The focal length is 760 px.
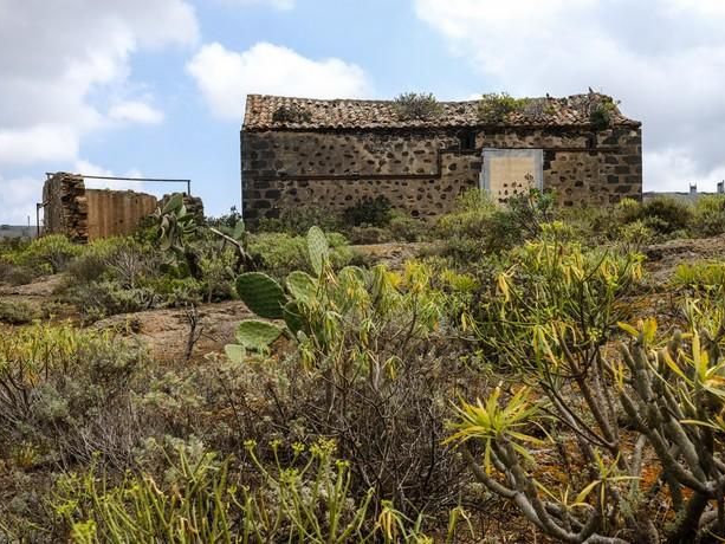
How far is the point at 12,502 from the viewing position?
2.98 m

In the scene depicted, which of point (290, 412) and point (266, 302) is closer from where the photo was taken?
point (290, 412)

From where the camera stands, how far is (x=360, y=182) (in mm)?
20969

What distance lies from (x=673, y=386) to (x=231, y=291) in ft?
24.9

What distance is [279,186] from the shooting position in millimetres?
20880

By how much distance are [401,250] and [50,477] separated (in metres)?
10.2

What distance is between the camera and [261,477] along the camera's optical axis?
287cm

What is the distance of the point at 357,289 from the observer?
3.74 meters

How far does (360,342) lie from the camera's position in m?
3.35

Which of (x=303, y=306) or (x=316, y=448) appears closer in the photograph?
(x=316, y=448)

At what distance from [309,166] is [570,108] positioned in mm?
7956

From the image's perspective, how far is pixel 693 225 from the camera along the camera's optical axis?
45.4 feet

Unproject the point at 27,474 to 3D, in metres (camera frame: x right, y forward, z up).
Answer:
(-1.57, 3.56, -0.95)

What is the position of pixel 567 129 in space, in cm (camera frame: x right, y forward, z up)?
(572, 2114, 398)

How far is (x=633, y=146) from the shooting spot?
2108cm

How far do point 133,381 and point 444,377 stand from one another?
182 cm

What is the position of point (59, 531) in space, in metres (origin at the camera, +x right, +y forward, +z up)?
(-1.08, 2.71, -0.93)

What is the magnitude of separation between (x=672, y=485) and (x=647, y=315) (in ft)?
13.1

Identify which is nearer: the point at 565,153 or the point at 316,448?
the point at 316,448

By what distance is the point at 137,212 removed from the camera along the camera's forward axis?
2126 centimetres

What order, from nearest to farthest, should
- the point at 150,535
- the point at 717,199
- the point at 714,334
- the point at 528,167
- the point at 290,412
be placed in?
the point at 150,535, the point at 714,334, the point at 290,412, the point at 717,199, the point at 528,167

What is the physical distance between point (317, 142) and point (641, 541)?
19.3 meters

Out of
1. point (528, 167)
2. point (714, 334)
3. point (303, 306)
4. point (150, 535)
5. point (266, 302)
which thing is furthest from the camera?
point (528, 167)
